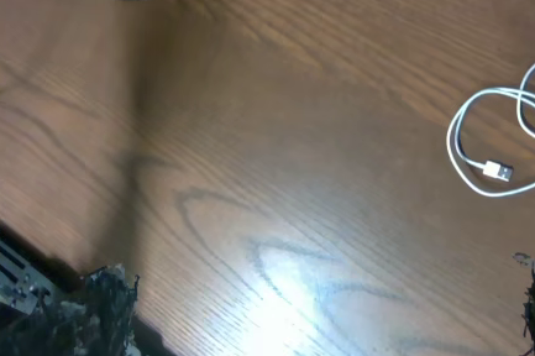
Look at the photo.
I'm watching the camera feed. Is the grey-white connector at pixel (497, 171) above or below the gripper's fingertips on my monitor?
above
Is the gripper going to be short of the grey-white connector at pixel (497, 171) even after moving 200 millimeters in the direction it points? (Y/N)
Y
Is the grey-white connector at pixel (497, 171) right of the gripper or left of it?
right
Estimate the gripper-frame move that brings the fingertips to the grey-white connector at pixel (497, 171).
179 millimeters to the right; 105 millimeters down; 294 millimeters forward
